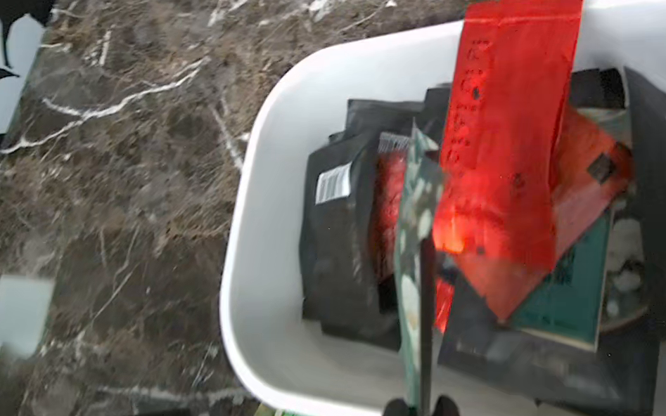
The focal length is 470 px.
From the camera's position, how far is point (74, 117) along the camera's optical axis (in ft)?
1.65

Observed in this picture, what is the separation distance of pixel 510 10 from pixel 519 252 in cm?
9.7

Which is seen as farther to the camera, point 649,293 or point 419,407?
point 649,293

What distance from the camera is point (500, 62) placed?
189 millimetres

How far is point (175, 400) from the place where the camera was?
344 millimetres

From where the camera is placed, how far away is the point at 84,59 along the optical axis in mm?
522

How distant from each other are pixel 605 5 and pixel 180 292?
31.7cm

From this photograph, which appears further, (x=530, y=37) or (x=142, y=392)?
(x=142, y=392)

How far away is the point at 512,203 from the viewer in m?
0.18

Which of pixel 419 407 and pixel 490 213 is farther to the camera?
pixel 490 213

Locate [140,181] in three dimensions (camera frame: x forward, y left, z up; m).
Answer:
(0.421, 0.153, 0.023)

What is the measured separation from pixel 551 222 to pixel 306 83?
149mm

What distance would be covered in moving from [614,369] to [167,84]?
39.4 cm

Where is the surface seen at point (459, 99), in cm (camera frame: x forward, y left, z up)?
(20.0, -5.7, 4.5)

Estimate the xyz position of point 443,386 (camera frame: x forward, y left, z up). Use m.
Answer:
(0.207, -0.049, -0.070)

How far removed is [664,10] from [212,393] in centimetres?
31.7

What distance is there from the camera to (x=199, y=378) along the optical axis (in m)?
0.34

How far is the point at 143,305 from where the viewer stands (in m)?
0.38

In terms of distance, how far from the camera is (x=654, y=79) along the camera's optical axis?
196 millimetres

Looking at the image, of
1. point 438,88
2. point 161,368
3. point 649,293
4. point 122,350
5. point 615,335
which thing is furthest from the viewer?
point 122,350

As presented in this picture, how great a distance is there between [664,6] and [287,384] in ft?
0.72

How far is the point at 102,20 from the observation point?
1.717 feet

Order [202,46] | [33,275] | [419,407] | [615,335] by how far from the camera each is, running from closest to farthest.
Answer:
1. [419,407]
2. [615,335]
3. [202,46]
4. [33,275]
